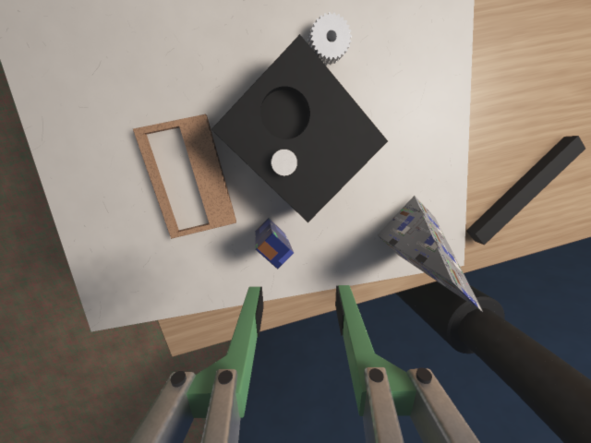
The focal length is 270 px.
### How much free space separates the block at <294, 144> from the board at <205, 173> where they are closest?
0.7 cm

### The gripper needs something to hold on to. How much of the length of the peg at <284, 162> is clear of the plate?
0.9 cm

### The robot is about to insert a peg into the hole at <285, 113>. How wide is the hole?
4.4 cm

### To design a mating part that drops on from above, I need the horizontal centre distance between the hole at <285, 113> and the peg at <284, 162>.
4.3 cm

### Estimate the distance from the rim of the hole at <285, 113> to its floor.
1.3 cm

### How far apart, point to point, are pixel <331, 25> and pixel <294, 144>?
13.1 cm

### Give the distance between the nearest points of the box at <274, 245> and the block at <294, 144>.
3.0 cm

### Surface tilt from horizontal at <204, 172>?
0°

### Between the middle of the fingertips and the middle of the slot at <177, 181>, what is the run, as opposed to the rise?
10.9 cm

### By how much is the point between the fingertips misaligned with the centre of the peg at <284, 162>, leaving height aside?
6.3 cm

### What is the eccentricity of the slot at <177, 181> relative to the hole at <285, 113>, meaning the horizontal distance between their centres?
12.6 cm

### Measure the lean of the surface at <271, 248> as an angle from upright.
90°

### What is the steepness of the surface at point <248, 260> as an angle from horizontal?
0°

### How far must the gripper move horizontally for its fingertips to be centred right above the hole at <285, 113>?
10.6 cm

